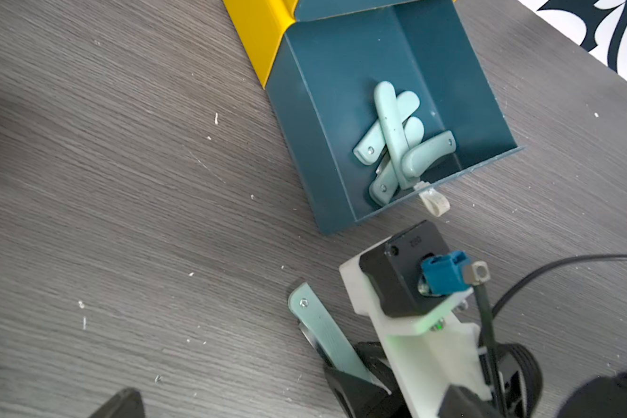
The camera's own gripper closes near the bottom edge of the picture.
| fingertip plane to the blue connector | 4.9 cm. |
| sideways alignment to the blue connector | Right by 6.7 cm. |
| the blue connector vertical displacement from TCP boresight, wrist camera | Up by 1.2 cm. |
